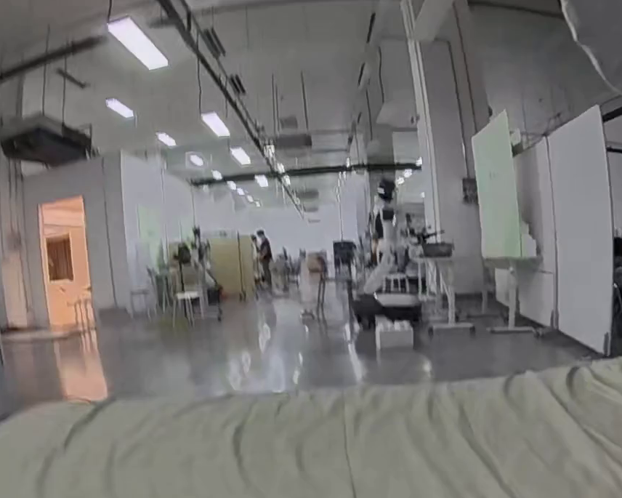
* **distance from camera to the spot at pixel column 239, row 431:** 76 centimetres.
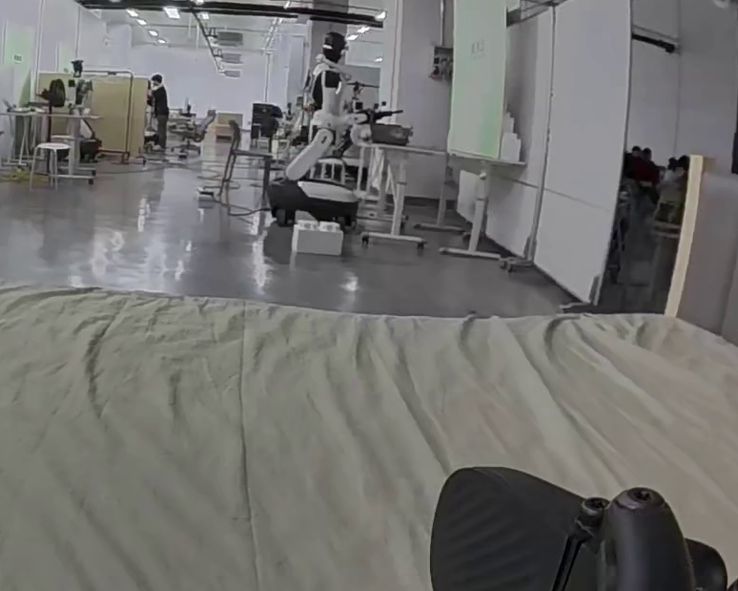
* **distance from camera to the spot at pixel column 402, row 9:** 557 centimetres.
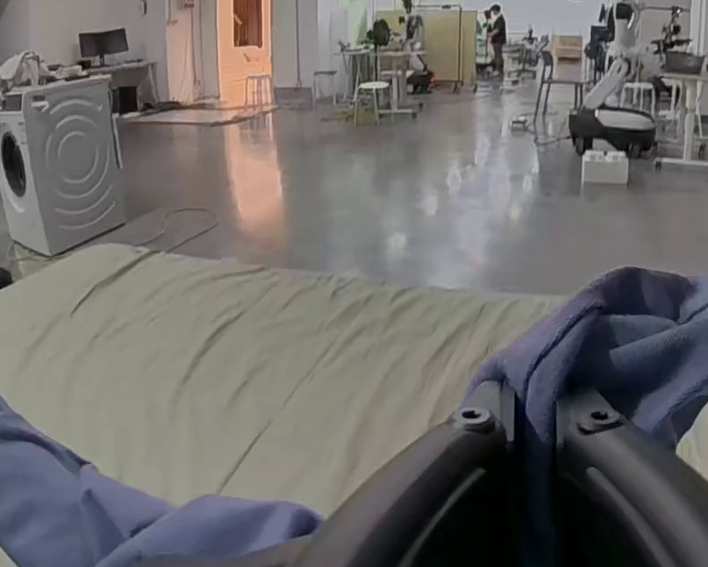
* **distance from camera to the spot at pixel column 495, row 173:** 345 centimetres.
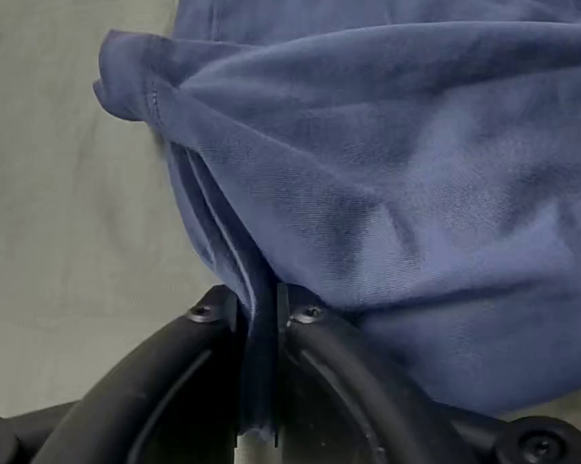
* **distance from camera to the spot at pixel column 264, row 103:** 13 centimetres.
